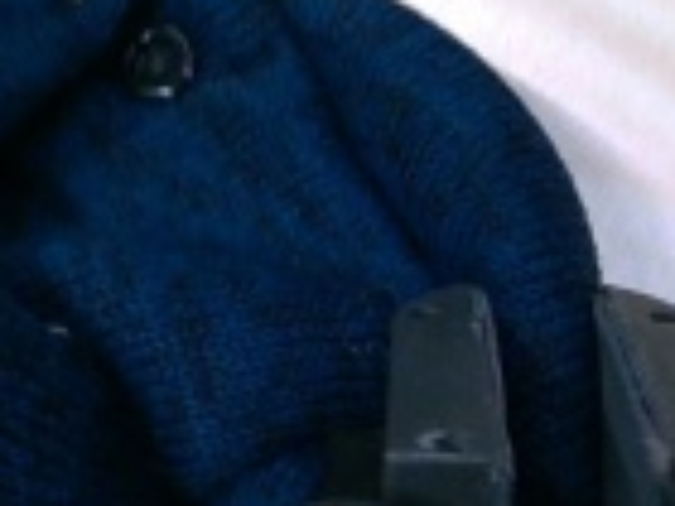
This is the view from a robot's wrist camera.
Kindly provide the distance between the spot at pixel (325, 195) and the snap at (156, 65). In centimeters, please. Leave out the unit.
3.0
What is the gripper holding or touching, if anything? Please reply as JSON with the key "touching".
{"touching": "blue knitted fabric"}
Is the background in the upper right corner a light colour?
Yes, it's whitish.
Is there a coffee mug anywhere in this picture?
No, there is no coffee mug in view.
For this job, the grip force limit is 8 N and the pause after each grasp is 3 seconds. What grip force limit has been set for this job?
8 N
The spot at pixel (629, 113) or the spot at pixel (325, 195): which one is farther away from the camera?
spot at pixel (629, 113)
